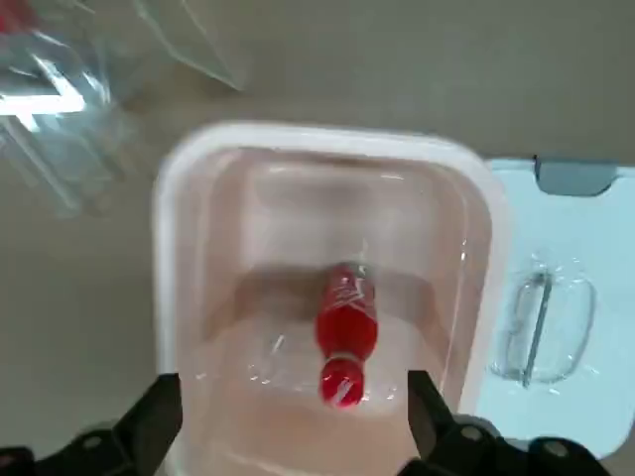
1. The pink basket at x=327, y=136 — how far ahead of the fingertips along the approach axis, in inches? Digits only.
3.9
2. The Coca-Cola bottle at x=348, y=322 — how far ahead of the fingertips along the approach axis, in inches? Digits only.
5.2
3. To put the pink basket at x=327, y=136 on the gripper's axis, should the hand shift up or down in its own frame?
up
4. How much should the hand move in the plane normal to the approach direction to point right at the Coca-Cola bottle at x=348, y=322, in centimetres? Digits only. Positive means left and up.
(-3.1, -2.4)
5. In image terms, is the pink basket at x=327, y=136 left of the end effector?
No
